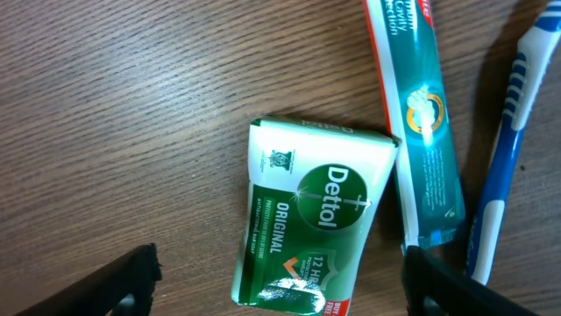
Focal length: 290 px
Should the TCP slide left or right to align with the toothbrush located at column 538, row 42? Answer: right
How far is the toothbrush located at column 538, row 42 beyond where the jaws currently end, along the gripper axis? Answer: 44mm
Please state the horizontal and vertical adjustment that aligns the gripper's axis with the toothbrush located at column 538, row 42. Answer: right: 97mm / up: 65mm
